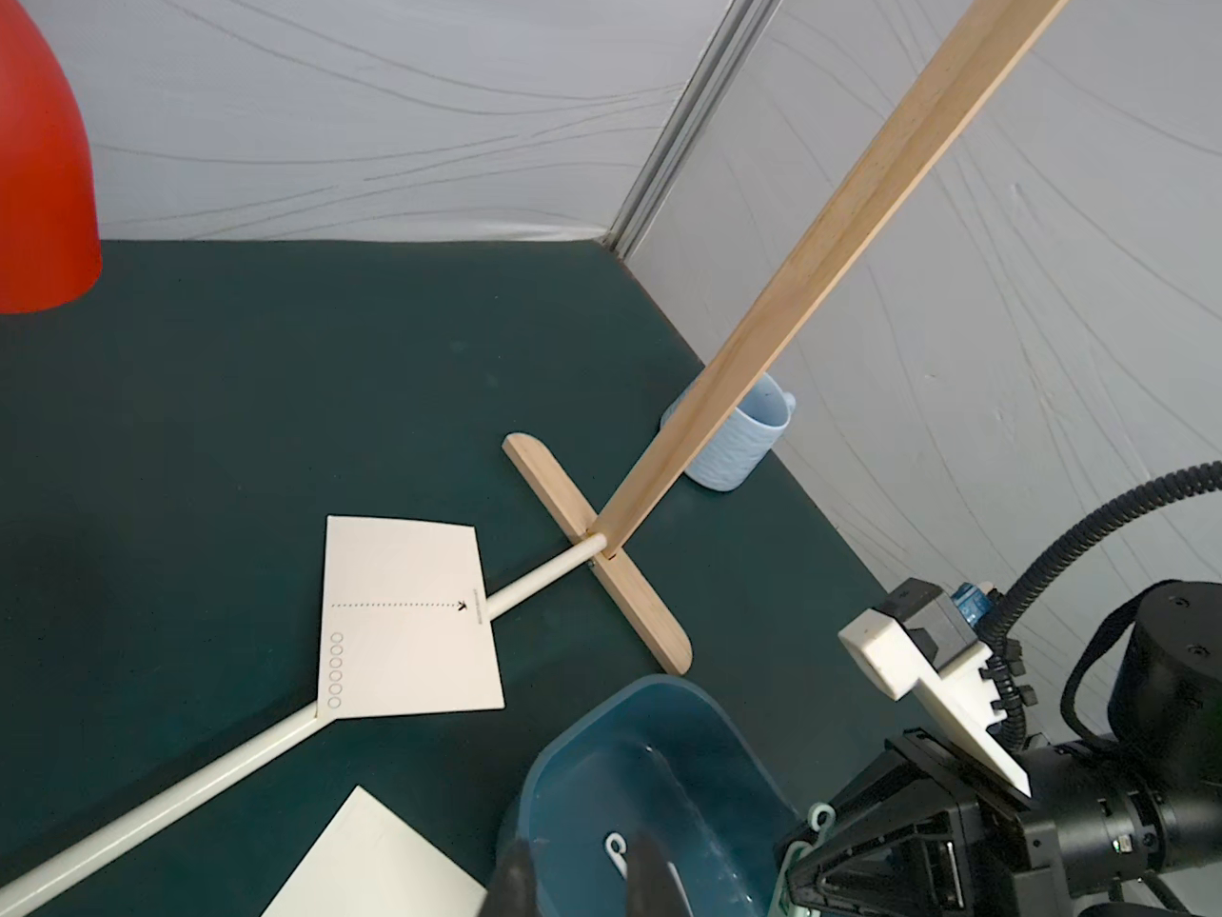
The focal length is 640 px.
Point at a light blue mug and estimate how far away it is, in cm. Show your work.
Pixel: (752, 430)
Edge pixels: (706, 485), (782, 390)
Size in the image = sqrt((782 - 706)**2 + (485 - 390)**2) = 122 px
True size ~ 11.9 cm
Depth = focal length * true size / size in the image = 640 * 11.9 / 122 = 62.4 cm
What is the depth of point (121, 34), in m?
0.380
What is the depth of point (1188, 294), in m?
0.505
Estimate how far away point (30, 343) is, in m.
0.390
